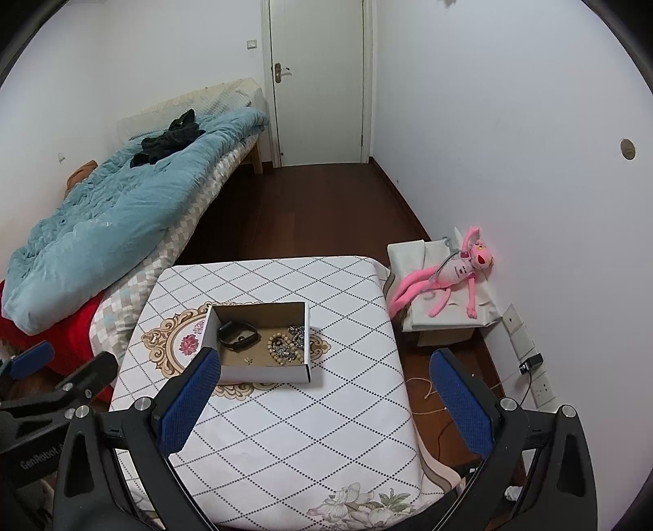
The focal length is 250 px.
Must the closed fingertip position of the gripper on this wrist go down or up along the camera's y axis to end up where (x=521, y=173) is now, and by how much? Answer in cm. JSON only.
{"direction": "up", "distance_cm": 34.7}

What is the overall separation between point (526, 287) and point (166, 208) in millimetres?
1133

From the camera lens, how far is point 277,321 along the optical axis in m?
0.46

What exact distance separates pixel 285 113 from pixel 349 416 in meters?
2.30

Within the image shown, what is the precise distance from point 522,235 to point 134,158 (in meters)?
2.03

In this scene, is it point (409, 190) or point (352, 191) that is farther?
point (352, 191)

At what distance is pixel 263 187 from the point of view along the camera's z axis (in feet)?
6.40

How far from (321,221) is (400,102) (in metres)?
0.98

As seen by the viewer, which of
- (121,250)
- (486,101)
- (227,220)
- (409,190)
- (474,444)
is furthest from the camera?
(227,220)

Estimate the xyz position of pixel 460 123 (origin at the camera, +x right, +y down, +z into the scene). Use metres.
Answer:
(0.550, -0.628, 0.773)

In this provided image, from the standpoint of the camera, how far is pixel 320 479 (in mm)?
277

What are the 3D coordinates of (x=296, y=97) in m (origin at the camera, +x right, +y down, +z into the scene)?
(-0.246, -1.569, 1.773)

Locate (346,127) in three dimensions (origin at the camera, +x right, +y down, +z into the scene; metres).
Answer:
(0.197, -1.374, 2.015)

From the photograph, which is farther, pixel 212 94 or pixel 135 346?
pixel 212 94

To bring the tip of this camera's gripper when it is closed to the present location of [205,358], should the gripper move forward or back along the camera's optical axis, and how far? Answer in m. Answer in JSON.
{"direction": "back", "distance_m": 0.037}

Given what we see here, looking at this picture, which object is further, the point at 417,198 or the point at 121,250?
the point at 417,198

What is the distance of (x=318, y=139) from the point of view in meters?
2.10

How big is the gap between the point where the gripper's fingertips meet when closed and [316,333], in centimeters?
34.1

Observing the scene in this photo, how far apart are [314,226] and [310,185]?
2.065 ft

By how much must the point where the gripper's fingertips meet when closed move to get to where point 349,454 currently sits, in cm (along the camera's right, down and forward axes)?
(3.5, 22.5, 17.6)

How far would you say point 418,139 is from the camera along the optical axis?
1.20 metres

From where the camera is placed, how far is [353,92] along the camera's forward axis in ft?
5.80

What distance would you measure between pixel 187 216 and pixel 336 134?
1.78 metres

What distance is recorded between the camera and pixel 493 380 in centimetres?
71.6

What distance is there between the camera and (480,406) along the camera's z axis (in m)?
0.06

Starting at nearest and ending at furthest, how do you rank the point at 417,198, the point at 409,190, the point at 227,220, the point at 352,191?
the point at 417,198 → the point at 409,190 → the point at 227,220 → the point at 352,191

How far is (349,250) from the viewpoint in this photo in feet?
4.41
